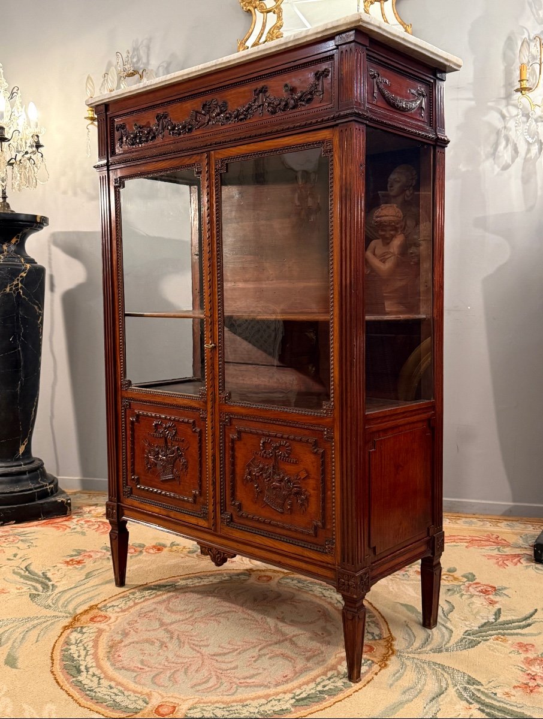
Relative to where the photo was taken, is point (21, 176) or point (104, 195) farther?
point (21, 176)

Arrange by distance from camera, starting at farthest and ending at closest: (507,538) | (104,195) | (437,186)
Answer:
(507,538)
(104,195)
(437,186)

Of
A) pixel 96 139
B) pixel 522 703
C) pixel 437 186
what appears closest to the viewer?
pixel 522 703

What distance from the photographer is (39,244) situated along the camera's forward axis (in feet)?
15.4

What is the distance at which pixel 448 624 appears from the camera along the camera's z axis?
2668 millimetres

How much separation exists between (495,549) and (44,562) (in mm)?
2182

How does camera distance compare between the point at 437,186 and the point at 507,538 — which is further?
the point at 507,538

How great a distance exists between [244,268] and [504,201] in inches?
78.2

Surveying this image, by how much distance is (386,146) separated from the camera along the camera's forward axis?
2301 millimetres

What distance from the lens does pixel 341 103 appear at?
2.14 meters

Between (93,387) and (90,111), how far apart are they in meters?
1.74

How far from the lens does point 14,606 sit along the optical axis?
288 cm

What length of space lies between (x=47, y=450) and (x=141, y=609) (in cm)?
222

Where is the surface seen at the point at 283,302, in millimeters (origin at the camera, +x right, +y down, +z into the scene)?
(40, -194, 2420)

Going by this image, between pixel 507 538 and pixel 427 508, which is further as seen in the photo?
pixel 507 538

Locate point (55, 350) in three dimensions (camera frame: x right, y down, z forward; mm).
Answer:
(-1438, -58, 4711)

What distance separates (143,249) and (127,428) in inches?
29.6

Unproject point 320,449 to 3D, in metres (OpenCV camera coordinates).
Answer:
(0.16, 0.29, 2.29)

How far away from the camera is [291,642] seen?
2531mm

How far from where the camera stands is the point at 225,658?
2418 millimetres

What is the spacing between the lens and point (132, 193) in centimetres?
286

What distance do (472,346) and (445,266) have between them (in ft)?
1.53

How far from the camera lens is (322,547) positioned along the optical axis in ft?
7.57
